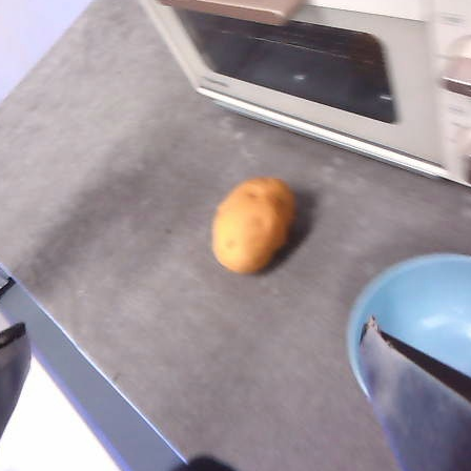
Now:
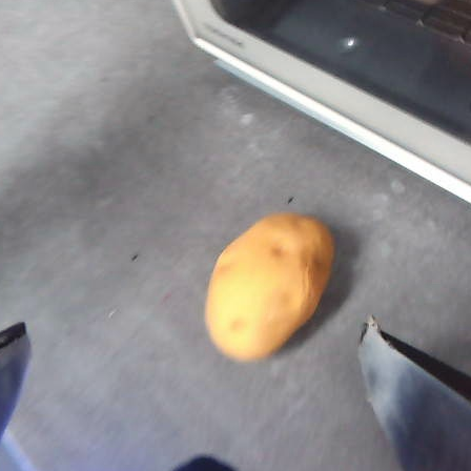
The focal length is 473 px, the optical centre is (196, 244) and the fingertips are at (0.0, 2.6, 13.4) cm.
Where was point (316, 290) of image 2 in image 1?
[281, 218]
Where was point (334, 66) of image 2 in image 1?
[288, 88]
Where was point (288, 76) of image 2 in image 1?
[262, 101]
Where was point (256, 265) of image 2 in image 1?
[239, 205]
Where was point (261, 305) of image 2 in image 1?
[244, 228]
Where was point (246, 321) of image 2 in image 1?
[236, 240]
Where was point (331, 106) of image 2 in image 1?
[292, 116]
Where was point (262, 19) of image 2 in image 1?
[243, 71]
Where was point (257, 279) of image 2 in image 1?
[240, 212]
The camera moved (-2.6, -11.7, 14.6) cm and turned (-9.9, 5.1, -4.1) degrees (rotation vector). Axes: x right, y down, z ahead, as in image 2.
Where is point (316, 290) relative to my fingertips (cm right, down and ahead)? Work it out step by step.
In image 1: (281, 218)
Lens distortion: small
Corrected for the turn = (281, 218) rotated by (9.9, -5.1, 4.1) degrees = (244, 140)
Disparity in y = 140 - 290 = -150 px
Pixels from centre = 140 - 244 = -104 px
Depth = (focal length * move down - pixels from centre * move ahead) / disparity = (473 * (-11.7) - (-104) * 14.6) / (-150) = (-5534.1 - (-1518.4)) / (-150) = -4015.7 / (-150) = 26.8 cm
Right of the camera = (x - centre x) * depth / focal length = (316 - 196) * 26.8 / 473 = 6.8 cm
Down from the camera = (y - centre y) * depth / focal length = (290 - 244) * 26.8 / 473 = 2.6 cm
From the fingertips = (right, down, depth) - fingertips = (6.8, 2.6, 26.8) - (0.0, 2.6, 13.4) = (6.8, 0.0, 13.4) cm
Between the fingers? no
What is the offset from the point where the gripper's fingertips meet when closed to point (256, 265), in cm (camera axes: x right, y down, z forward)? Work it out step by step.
In image 1: (239, 205)
Lens distortion: small
Corrected for the turn = (239, 205) rotated by (9.9, -5.1, 4.1) degrees = (203, 123)
Disparity in y = 123 - 265 = -142 px
Pixels from centre = 123 - 244 = -121 px
Depth = (focal length * move down - pixels from centre * move ahead) / disparity = (473 * (-11.7) - (-121) * 14.6) / (-142) = (-5534.1 - (-1766.6)) / (-142) = -3767.5 / (-142) = 26.5 cm
Right of the camera = (x - centre x) * depth / focal length = (256 - 196) * 26.5 / 473 = 3.4 cm
Down from the camera = (y - centre y) * depth / focal length = (265 - 244) * 26.5 / 473 = 1.2 cm
From the fingertips = (right, down, depth) - fingertips = (3.4, 1.2, 26.5) - (0.0, 2.6, 13.4) = (3.4, -1.4, 13.1) cm
Between the fingers? no
